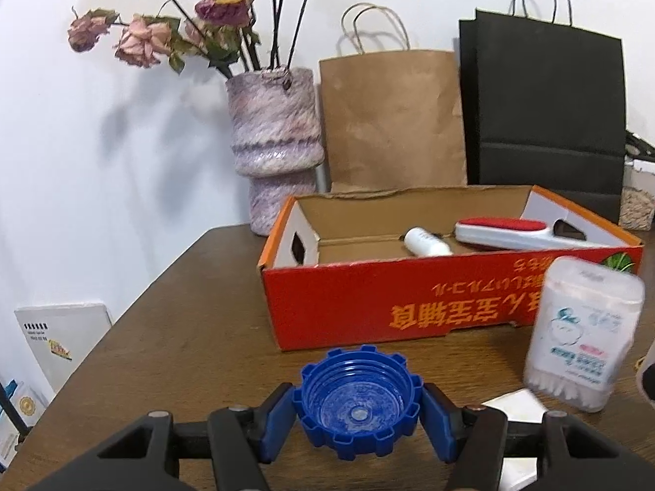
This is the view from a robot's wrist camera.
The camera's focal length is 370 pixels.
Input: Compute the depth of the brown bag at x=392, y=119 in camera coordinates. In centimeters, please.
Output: 48.3 centimeters
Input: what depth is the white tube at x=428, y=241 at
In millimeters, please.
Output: 388 millimeters
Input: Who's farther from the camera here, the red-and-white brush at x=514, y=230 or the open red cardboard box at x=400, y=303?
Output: the red-and-white brush
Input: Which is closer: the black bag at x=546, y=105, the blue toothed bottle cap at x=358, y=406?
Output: the blue toothed bottle cap
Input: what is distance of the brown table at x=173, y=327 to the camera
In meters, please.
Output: 0.321 meters
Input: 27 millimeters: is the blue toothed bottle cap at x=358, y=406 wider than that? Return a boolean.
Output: true
